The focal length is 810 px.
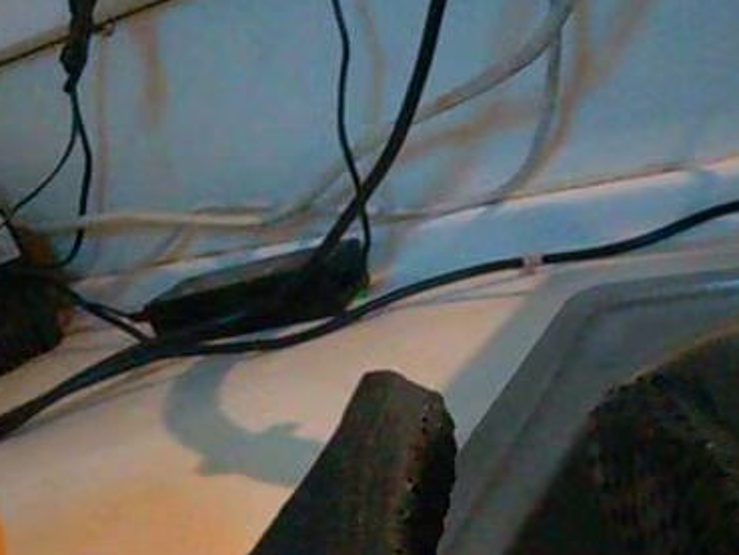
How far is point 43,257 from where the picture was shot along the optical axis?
64.5cm

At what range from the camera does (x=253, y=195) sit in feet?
1.78

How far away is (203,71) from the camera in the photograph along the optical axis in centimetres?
52.6

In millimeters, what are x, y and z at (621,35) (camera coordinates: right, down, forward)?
(128, -123, 400)

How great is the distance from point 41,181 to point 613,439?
61.9 centimetres

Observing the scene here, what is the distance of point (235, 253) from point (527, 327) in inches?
10.01

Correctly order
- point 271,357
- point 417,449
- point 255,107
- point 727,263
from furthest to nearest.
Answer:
point 255,107, point 271,357, point 727,263, point 417,449

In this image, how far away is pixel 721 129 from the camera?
1.293 feet

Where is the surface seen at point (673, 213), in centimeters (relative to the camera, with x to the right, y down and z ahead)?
(16.1, -3.4, 40.8)

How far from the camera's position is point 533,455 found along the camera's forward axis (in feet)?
0.86

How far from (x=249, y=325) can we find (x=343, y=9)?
18.9cm

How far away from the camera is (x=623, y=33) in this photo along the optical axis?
39.9cm

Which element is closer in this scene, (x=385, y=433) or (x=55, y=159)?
(x=385, y=433)

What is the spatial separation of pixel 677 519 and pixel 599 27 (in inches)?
14.69

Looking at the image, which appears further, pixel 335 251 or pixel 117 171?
pixel 117 171

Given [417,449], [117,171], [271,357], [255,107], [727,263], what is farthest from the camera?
[117,171]

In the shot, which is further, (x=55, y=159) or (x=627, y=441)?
(x=55, y=159)

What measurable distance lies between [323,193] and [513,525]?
31.0 centimetres

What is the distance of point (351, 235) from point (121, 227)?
0.20 metres

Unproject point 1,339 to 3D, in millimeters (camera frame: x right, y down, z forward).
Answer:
(-257, 45, 595)

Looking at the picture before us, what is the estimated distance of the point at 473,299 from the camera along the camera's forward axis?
42.8cm

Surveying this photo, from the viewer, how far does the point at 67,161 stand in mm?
618

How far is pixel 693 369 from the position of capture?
1.007 ft
